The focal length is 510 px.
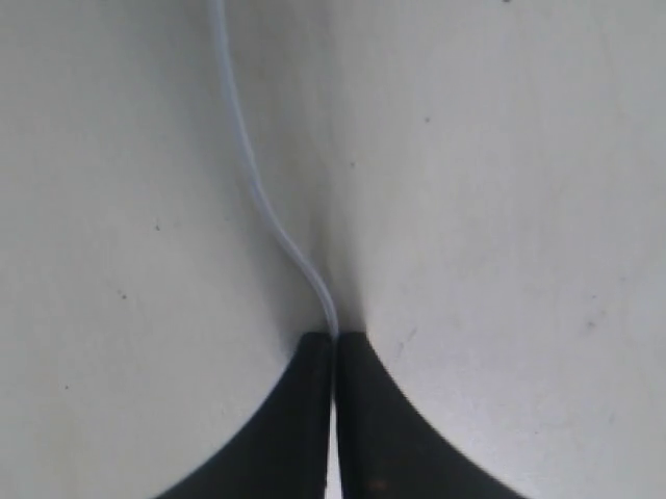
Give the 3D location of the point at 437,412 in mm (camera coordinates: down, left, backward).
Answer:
(47, -27, -133)

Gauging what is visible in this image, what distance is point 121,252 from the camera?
115mm

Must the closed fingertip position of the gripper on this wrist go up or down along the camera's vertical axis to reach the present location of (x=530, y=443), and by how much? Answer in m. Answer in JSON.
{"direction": "down", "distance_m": 0.023}

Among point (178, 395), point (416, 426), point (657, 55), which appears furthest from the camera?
point (178, 395)

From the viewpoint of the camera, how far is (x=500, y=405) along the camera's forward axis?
0.435 ft

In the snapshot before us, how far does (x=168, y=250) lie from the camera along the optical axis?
11.5 centimetres

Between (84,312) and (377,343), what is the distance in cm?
6.9

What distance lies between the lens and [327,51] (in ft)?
0.325

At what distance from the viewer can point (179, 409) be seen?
13.2 centimetres

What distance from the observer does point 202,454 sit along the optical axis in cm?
13.7

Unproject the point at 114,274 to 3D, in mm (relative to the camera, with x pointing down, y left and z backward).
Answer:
(10, 49, -117)

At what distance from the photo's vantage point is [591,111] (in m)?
0.104

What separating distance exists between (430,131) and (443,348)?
0.177 ft

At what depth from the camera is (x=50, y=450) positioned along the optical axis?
5.40 inches

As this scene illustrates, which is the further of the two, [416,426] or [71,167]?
[71,167]

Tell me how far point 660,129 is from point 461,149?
1.59 inches

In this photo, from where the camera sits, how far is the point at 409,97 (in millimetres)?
103

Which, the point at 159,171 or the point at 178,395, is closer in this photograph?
the point at 159,171

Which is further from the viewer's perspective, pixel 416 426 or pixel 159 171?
pixel 159 171

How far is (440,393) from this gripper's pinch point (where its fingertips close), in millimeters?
29

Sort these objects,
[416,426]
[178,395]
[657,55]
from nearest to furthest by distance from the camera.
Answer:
[416,426]
[657,55]
[178,395]

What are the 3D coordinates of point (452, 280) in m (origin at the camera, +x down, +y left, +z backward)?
(0.012, -0.028, -0.119)

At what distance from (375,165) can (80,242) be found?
6.7 centimetres

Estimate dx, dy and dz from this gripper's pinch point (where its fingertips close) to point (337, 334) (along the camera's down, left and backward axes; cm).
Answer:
(-0.9, 0.0, -0.2)

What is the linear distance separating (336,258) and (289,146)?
28 mm

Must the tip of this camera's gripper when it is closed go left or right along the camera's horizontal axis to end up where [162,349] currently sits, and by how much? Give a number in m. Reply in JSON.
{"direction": "left", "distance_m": 0.042}

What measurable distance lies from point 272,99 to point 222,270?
0.133 feet
